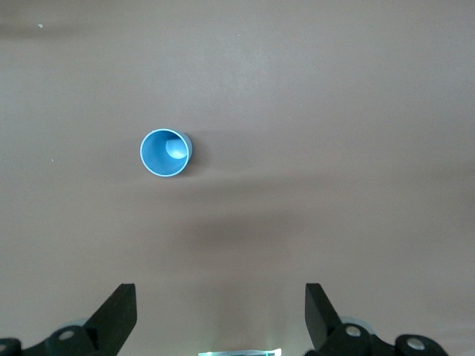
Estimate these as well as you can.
Query: What is the current distance between the fingertips and the blue cup?
Result: 44.6 centimetres
